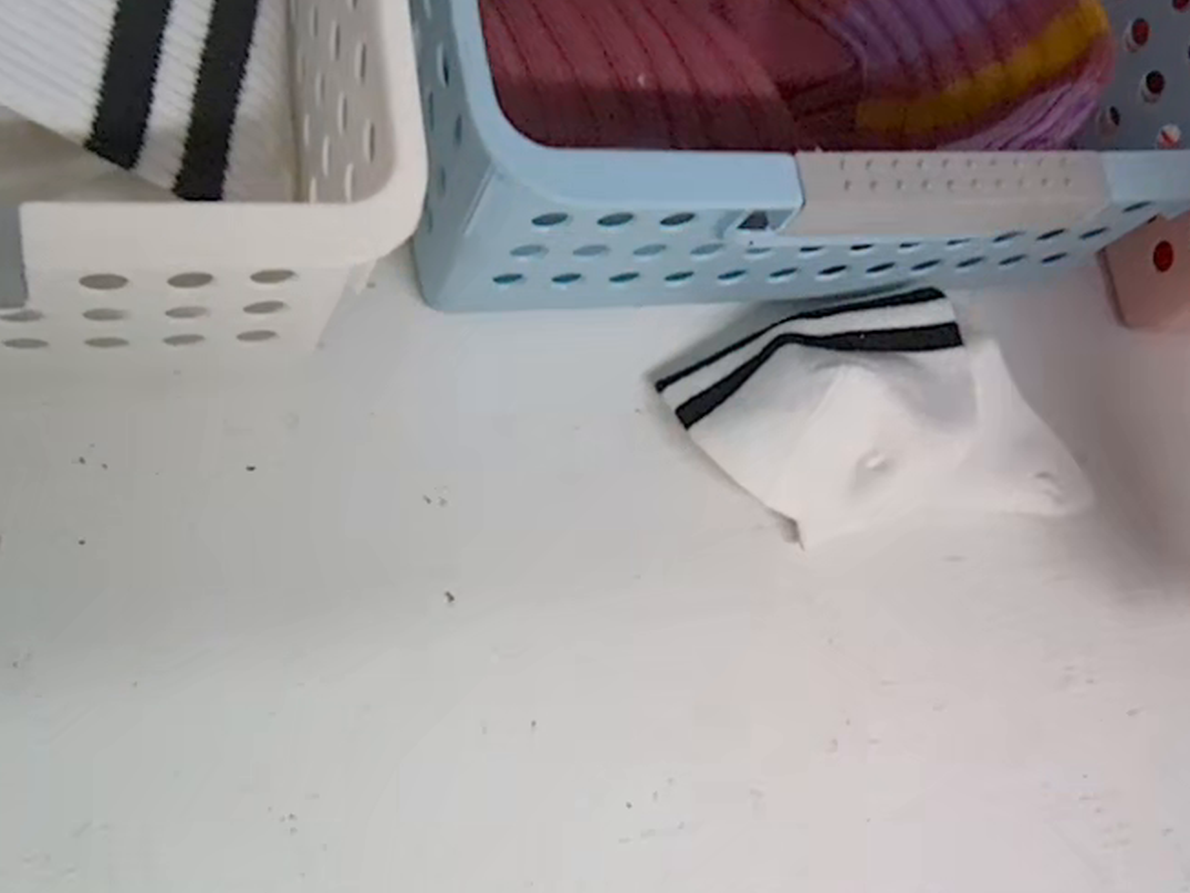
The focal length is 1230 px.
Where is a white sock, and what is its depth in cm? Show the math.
Position in the image: (858, 409)
Edge pixels: (856, 301), (883, 525)
Span in the image = √((883 - 856)² + (525 - 301)²) = 226 px
Real span ≈ 5.5 cm
Distance = focal length · real span / span in the image = 1230 · 5.5 / 226 = 29.9 cm
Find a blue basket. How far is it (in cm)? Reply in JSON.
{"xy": [1163, 157], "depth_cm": 27.9}
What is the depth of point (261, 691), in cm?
26.5
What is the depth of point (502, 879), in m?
0.273
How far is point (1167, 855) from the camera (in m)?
0.341
